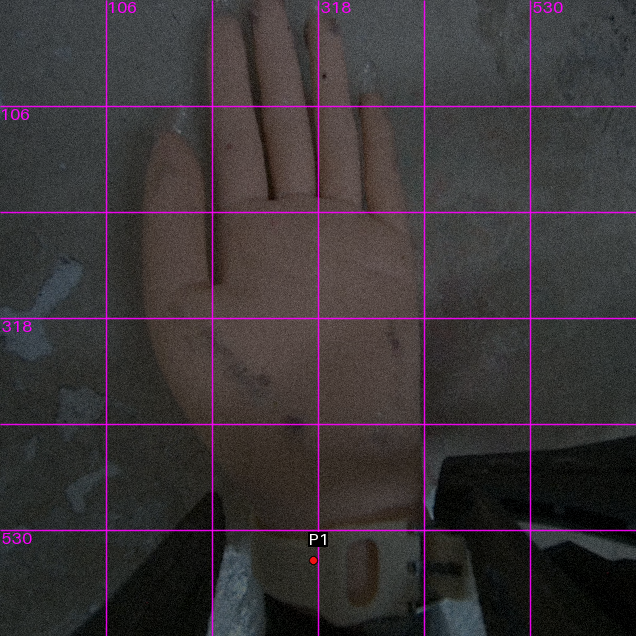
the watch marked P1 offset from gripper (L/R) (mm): left by 10
